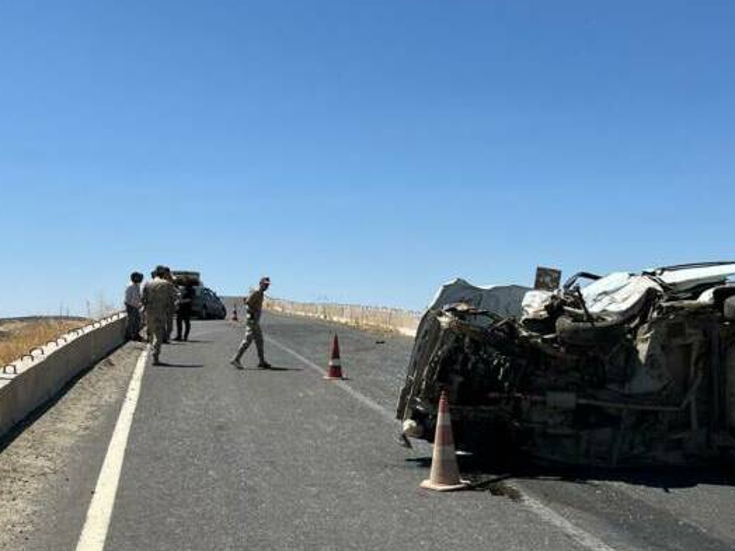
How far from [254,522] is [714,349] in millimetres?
4970

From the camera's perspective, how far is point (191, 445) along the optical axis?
1142 cm

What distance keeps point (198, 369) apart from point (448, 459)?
1247 centimetres

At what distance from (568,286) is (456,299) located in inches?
54.9

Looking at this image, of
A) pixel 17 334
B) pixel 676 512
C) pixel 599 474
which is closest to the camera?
pixel 676 512

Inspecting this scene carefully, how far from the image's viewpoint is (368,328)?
1827 inches

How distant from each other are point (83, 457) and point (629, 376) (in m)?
5.48

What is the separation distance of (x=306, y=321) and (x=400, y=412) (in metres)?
42.5

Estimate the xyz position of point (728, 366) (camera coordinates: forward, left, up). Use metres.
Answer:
(10.19, -3.52, -0.89)

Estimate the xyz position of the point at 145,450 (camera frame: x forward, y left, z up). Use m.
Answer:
(11.07, 2.29, -1.81)

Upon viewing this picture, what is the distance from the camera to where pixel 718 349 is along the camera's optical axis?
10.2 meters

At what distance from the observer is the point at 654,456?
33.5 ft

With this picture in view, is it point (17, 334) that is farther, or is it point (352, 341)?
point (352, 341)

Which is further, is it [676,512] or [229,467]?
[229,467]

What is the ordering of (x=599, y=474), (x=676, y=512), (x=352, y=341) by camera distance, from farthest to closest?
1. (x=352, y=341)
2. (x=599, y=474)
3. (x=676, y=512)

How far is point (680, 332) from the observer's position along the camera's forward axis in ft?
33.5

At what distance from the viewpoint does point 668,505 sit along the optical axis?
8.58 meters

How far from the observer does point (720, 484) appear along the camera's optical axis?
9.68 meters

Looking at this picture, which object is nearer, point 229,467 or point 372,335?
point 229,467

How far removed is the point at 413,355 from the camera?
11.0 metres

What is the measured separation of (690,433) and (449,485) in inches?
104

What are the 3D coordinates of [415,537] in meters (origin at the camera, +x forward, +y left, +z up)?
(7.33, -0.34, -1.81)

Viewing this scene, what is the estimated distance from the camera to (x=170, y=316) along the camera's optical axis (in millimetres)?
23264
